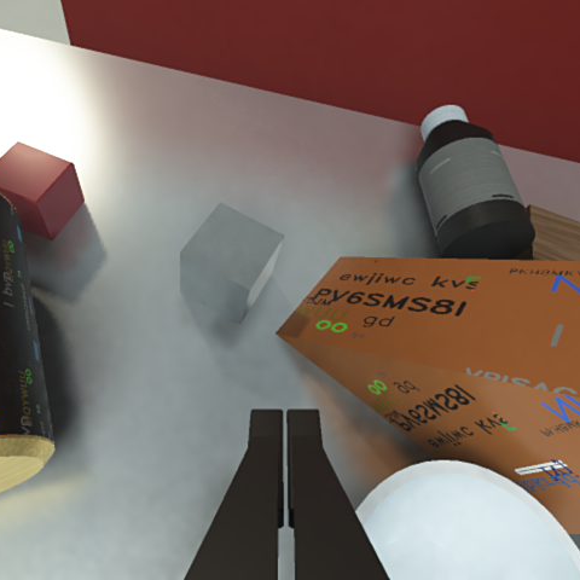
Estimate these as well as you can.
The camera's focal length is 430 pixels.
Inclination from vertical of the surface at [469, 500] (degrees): 27
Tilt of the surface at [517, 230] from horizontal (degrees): 90
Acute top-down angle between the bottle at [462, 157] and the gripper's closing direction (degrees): 87
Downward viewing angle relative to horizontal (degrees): 58
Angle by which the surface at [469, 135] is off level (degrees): 16
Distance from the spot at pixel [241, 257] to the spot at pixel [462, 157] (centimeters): 15.1
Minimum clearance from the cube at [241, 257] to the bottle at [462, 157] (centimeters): 10.0
